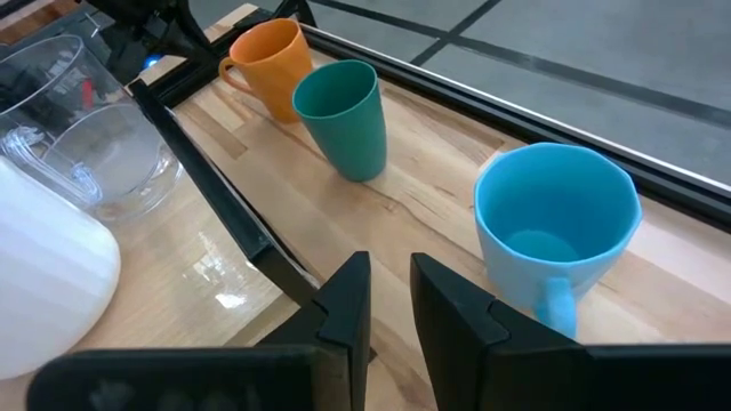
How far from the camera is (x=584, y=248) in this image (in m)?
0.27

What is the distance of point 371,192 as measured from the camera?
37.8cm

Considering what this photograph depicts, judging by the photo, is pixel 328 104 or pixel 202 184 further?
pixel 328 104

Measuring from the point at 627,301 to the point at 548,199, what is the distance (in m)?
0.09

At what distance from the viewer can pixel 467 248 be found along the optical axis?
0.32 meters

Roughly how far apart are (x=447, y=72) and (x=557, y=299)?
1754 millimetres

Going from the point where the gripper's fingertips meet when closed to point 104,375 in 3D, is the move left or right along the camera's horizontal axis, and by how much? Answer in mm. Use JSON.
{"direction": "left", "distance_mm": 35}

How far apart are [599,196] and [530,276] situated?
7.3 cm

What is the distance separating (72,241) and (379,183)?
266mm

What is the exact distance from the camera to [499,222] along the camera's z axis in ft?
0.91

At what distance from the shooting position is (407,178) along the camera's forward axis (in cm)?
37.7

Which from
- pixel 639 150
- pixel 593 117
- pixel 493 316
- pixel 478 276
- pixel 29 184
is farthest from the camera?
pixel 593 117

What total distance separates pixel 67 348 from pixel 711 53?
2048mm

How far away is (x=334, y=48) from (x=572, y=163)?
0.41 metres

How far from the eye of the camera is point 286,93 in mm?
439

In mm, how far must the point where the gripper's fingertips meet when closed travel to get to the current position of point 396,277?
213

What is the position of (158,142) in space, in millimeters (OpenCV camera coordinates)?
(-125, -37, 226)

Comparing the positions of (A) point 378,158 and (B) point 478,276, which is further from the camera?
(A) point 378,158

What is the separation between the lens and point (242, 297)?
172 millimetres

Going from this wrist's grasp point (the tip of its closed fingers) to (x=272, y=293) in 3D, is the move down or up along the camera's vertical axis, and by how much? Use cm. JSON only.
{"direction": "down", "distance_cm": 2.3}

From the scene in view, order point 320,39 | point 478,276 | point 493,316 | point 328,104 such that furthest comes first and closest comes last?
point 320,39 → point 328,104 → point 478,276 → point 493,316

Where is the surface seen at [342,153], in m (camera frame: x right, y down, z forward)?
(-0.020, -0.046, 0.347)

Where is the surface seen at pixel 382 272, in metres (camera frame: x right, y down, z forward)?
(0.016, 0.060, 0.323)

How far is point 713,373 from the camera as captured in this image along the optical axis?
36 mm

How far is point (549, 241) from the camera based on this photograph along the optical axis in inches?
11.33

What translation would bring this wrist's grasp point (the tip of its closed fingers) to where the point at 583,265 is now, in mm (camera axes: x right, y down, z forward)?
(102, 14, 81)

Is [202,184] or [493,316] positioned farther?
[202,184]
